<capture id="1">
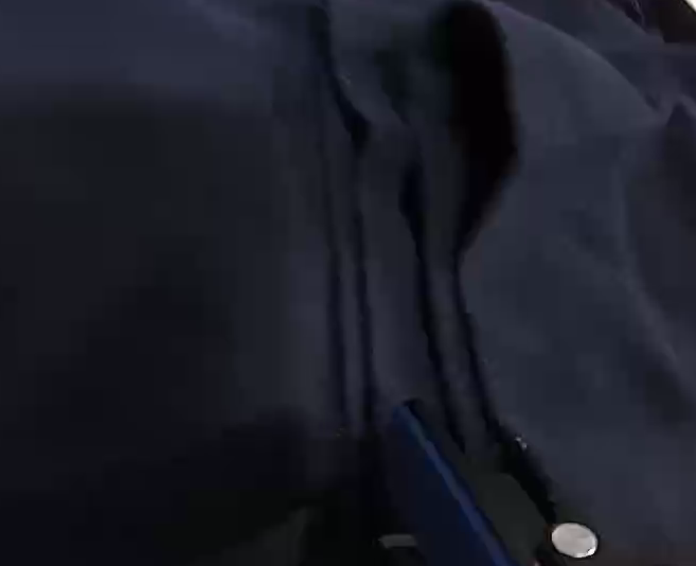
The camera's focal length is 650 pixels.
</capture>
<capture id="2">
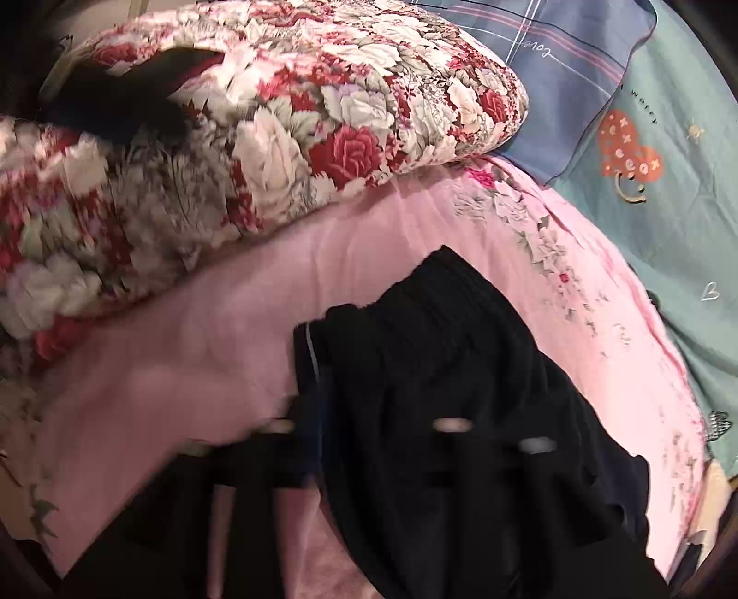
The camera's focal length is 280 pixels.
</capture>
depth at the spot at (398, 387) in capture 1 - 12.7 cm
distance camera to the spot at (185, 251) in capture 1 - 11.2 cm
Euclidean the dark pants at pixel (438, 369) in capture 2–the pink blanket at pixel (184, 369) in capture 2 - 14.6 cm
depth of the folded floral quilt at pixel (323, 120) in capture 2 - 17.6 cm
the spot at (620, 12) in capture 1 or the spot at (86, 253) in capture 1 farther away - the spot at (620, 12) in capture 1
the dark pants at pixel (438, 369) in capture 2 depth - 14.6 cm
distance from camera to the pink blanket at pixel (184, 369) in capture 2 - 13.8 cm
